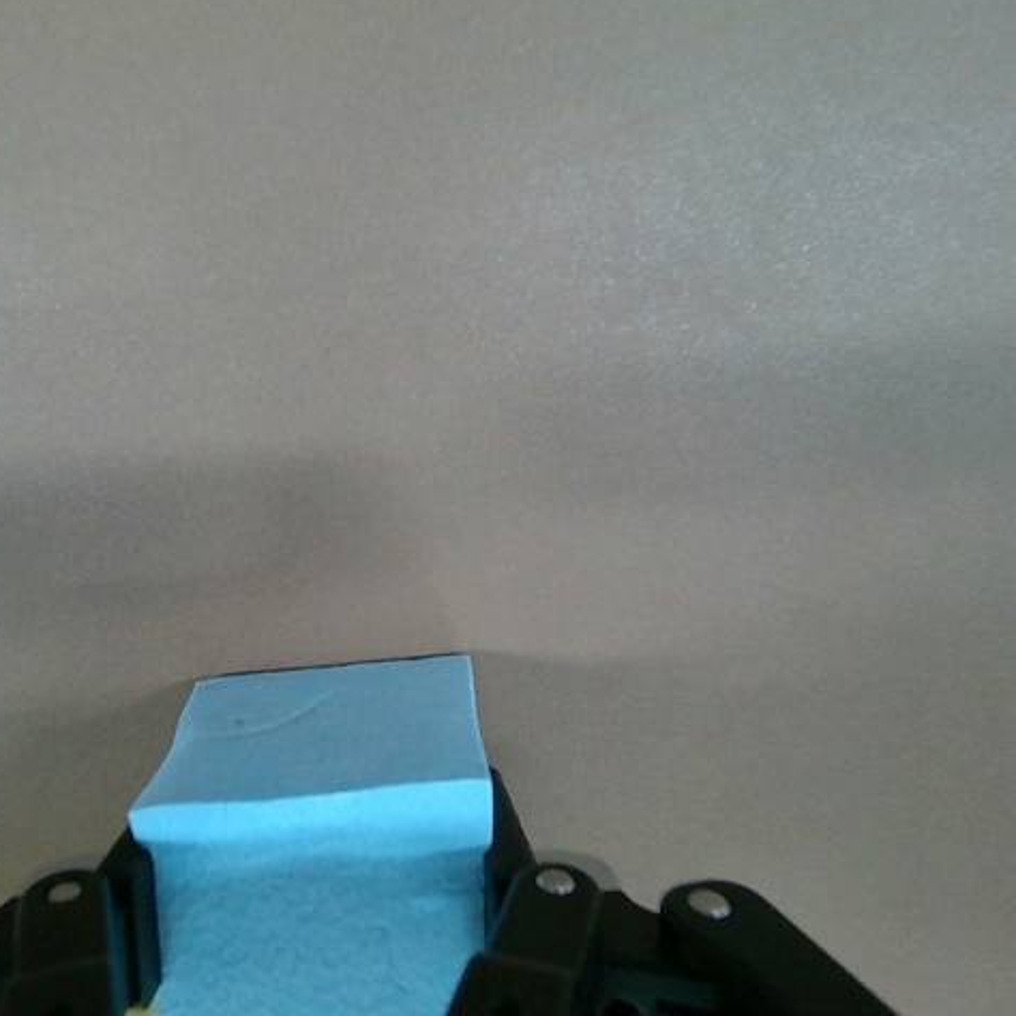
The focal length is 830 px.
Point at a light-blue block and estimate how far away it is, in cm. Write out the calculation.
Pixel: (311, 817)
Opposite edges: (154, 861), (489, 831)
Span in pixels = √((489 - 154)² + (861 - 831)²) = 336 px
Physical span ≈ 5.1 cm
Distance from the camera = focal length · physical span / span in pixels = 830 · 5.1 / 336 = 12.6 cm
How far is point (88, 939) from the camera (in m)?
0.10
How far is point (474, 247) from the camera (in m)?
0.17
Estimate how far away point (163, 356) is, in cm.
17.5
